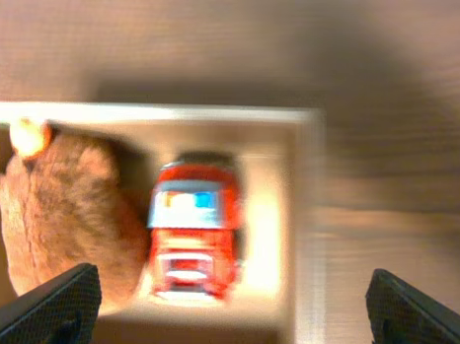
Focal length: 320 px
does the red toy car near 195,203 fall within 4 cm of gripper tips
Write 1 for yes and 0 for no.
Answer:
0
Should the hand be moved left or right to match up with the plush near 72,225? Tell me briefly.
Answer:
left
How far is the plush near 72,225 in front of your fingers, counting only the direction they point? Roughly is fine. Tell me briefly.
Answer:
Still 7 cm.
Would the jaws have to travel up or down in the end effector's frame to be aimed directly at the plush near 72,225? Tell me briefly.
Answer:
Move down.
